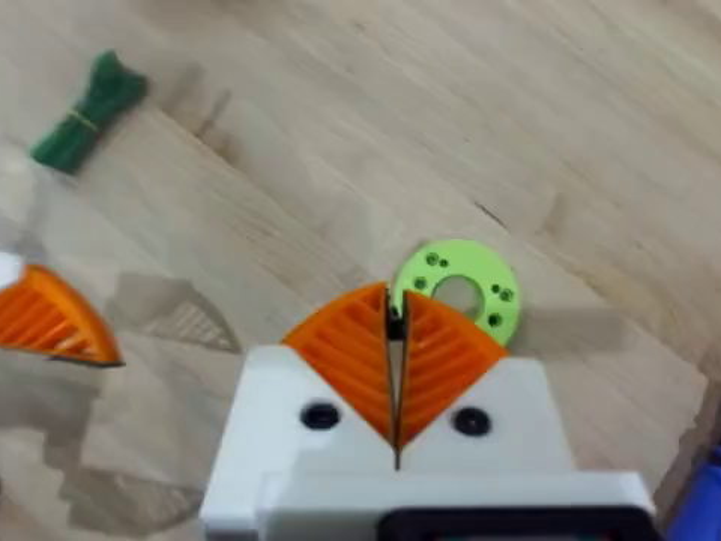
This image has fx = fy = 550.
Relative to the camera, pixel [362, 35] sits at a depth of 42.6 centimetres.
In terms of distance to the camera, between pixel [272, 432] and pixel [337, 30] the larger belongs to pixel [337, 30].
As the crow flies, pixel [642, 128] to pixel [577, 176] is 6.2 centimetres.
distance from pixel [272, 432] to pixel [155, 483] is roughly 32.8 centimetres
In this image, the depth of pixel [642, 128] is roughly 40.7 centimetres.
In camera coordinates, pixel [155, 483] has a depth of 40.7 centimetres.
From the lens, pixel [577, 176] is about 40.7 centimetres away.
